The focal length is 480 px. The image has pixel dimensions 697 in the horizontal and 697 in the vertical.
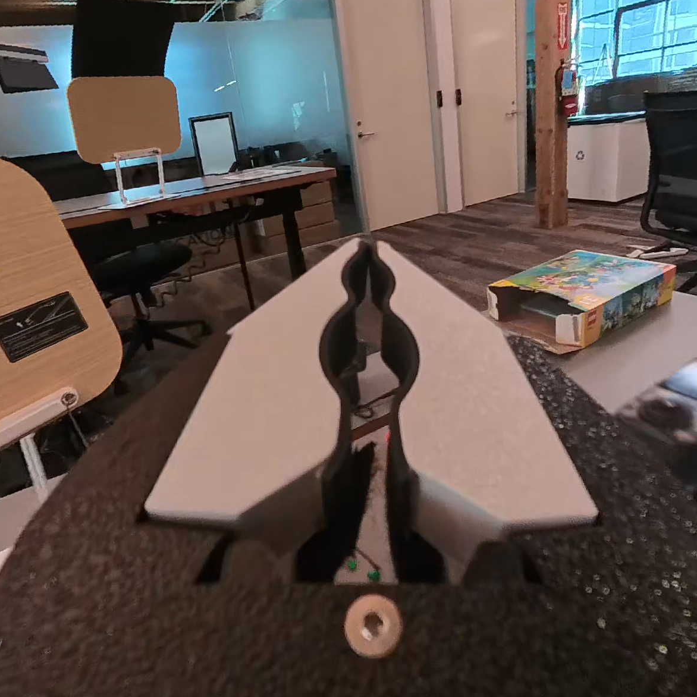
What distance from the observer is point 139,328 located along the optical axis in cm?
244.2

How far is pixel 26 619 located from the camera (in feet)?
0.194

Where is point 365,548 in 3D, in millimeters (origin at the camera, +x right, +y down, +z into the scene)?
(17, 175, 458)

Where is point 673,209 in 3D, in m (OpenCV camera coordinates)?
(1.534, -0.672, 2.122)

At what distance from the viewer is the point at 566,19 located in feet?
10.274

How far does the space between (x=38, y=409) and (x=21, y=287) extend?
0.109 metres

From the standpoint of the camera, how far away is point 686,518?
0.215ft

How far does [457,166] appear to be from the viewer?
4.705m

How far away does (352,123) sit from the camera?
4.039 meters

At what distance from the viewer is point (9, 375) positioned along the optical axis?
1.371ft

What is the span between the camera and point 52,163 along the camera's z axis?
2269 mm

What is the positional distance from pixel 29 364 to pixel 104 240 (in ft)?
4.235

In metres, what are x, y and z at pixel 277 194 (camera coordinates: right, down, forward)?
(-0.265, -0.597, 1.765)

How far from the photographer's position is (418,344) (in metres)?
0.094
